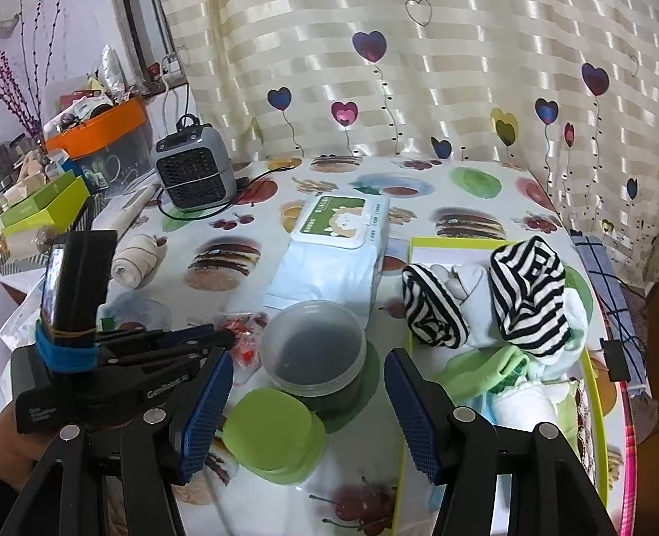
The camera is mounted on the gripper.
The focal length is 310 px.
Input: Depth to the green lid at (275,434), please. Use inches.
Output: About 5.8 inches.
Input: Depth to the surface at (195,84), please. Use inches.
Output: About 19.8 inches.
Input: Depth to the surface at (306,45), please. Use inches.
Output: About 17.7 inches.
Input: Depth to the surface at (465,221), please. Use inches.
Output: About 14.6 inches.
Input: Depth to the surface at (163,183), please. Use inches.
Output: About 16.4 inches.
